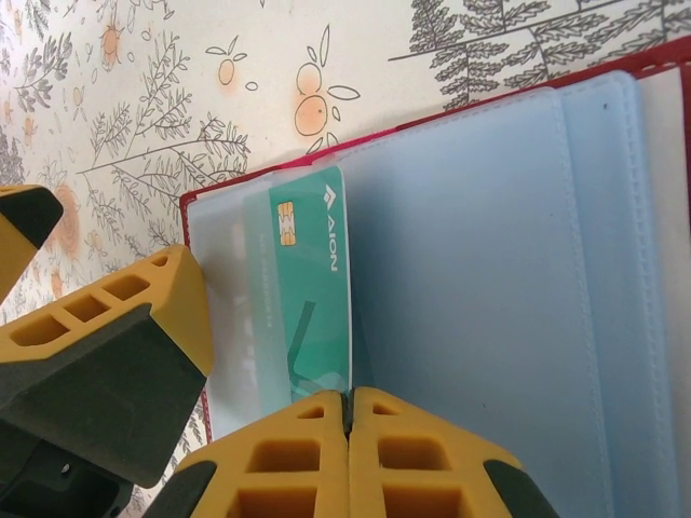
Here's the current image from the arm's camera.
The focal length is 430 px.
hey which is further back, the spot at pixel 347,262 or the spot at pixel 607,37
spot at pixel 347,262
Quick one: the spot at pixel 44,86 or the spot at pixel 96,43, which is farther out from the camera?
spot at pixel 44,86
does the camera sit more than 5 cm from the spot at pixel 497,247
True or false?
True
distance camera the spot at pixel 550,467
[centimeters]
8.9
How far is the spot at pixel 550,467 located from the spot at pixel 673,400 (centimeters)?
2.8
